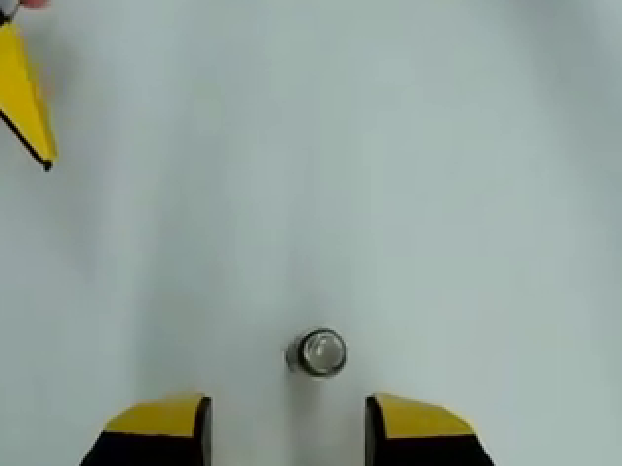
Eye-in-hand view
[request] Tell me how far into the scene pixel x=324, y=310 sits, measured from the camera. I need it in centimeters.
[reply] Roughly 17.4 cm.
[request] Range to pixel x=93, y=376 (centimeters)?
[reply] Roughly 15.4 cm.
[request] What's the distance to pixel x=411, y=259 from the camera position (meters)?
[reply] Roughly 0.185 m.
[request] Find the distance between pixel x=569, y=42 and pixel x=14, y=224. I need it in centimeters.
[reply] Roughly 38.2 cm.
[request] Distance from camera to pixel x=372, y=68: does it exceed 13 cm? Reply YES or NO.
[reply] YES.
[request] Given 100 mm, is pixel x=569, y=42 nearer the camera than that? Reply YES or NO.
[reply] NO.
